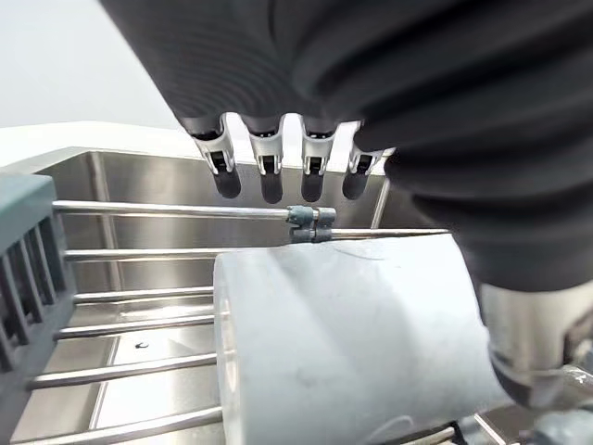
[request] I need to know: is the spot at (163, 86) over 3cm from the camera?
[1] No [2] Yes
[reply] 2
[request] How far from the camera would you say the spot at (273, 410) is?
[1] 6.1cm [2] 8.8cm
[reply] 2
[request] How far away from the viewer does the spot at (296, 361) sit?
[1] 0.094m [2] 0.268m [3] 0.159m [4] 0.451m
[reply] 1
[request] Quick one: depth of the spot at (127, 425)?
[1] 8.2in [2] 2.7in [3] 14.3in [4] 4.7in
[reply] 4
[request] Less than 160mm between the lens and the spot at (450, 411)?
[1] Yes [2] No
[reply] 1
